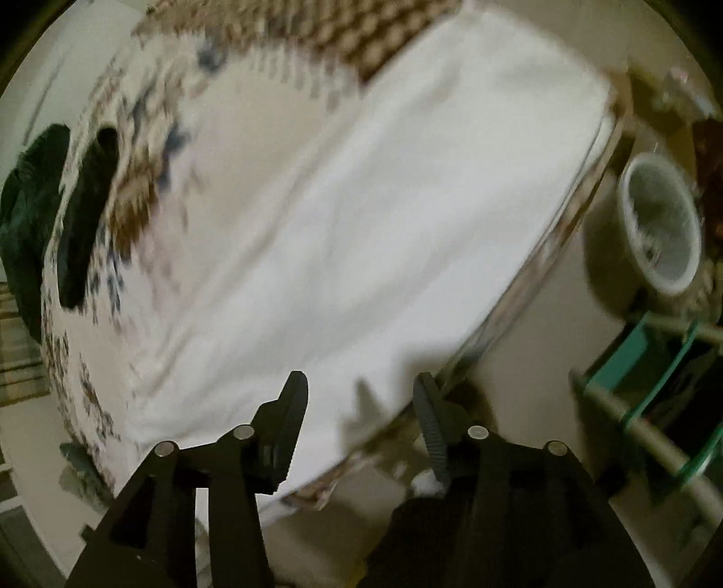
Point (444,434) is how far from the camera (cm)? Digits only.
7.8
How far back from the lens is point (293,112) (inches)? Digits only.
8.8
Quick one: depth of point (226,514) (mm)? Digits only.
45
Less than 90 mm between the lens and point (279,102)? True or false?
False
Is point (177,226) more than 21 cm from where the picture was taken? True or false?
True
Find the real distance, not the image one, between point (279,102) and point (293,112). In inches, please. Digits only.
1.1
